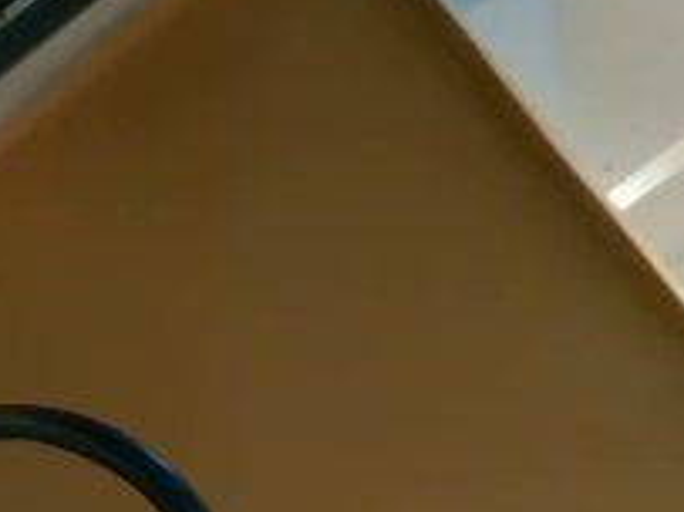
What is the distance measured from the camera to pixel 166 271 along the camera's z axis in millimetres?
1024

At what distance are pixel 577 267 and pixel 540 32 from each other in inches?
49.62

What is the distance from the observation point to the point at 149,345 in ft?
3.345

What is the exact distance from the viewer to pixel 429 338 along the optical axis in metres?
0.985

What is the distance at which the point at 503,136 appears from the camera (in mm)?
986

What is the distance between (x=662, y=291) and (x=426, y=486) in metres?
0.264

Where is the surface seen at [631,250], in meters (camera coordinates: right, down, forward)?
(0.243, -0.003, 0.951)

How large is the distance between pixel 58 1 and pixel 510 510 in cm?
62.6

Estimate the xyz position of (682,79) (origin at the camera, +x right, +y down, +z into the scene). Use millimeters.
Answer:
(632, -330, 2120)

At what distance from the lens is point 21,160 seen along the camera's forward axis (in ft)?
3.458

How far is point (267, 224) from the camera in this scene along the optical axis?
101.4cm

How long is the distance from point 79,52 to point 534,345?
511mm

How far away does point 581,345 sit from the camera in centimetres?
96.4

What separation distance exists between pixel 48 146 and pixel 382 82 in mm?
328

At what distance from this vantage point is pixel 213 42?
3.403 feet

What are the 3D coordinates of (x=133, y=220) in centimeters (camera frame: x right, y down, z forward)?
(-20.1, -3.3, 103.4)

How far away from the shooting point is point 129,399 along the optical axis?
1.017 meters
